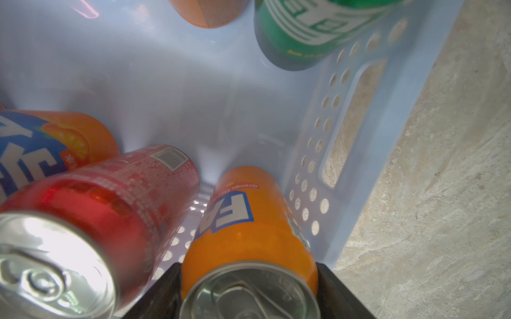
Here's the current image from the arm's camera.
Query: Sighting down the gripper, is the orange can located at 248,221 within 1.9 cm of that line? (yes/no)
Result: no
